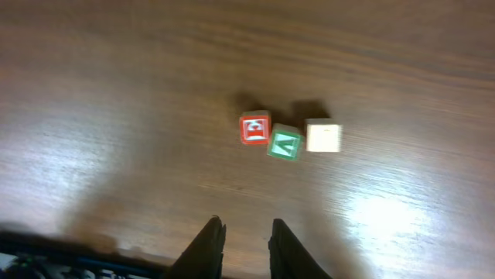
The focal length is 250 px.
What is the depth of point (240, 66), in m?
0.273
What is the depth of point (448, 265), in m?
0.321
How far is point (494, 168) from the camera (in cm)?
27.9
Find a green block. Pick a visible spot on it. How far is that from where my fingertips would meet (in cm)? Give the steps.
Where the fingertips would meet: at (244, 231), depth ~ 9.5 cm
Green block: at (286, 140), depth ~ 26.2 cm
Ahead = object depth - fingertip depth = 26.2 - 9.5 = 16.7 cm
Right of the fingertips ~ 4.3 cm
Down from the fingertips ~ -3.3 cm
Total distance = sqrt(ahead**2 + right**2 + down**2) = sqrt(16.7**2 + 4.3**2 + (-3.3)**2) = 17.6 cm
